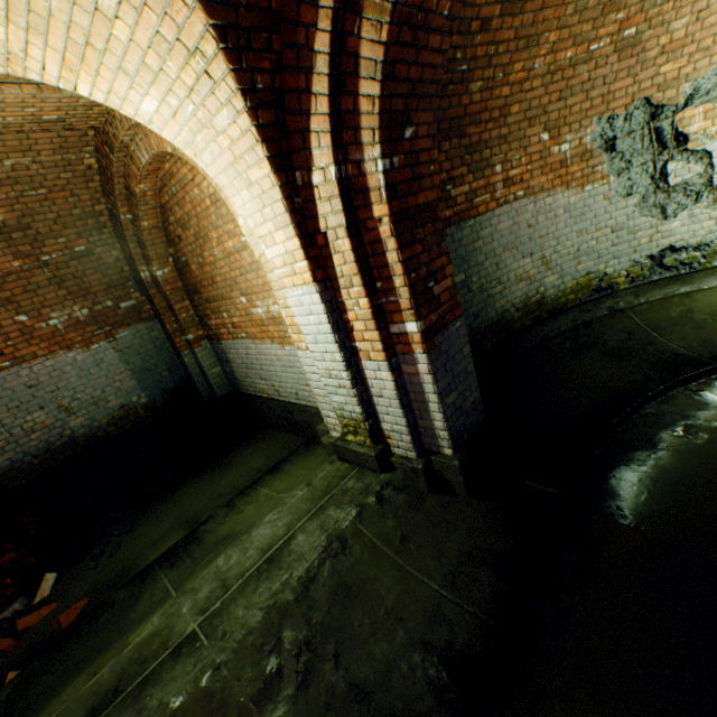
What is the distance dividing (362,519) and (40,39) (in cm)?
408

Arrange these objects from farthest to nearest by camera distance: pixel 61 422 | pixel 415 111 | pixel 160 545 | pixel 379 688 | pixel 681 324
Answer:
pixel 61 422 → pixel 681 324 → pixel 160 545 → pixel 415 111 → pixel 379 688

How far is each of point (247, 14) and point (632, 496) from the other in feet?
14.2

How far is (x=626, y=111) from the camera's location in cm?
437

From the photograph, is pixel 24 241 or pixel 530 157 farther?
pixel 24 241

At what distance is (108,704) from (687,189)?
7.65m

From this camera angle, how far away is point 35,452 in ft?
18.1

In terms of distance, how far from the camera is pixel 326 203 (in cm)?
261

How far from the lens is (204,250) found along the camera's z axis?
5152 millimetres

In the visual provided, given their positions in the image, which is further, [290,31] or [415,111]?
[415,111]

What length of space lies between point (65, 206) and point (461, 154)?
5.49 m

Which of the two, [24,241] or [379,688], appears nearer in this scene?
[379,688]

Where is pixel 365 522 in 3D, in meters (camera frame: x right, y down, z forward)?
(0.06, 1.38, 3.02)

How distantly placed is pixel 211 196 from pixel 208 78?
2399 millimetres

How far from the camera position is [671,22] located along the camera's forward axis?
3.90 metres

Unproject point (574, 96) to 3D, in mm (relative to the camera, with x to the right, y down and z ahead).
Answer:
(2545, -3087, 4230)

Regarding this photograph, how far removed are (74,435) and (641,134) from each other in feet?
30.2

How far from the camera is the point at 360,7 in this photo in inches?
78.4

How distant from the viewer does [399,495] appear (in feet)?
10.6

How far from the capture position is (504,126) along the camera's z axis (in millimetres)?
4109

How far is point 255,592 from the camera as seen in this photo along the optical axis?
104 inches

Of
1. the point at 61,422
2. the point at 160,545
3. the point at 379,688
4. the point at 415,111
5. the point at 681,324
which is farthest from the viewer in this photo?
the point at 61,422

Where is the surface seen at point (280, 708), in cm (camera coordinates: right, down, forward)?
(-46, 206, 211)
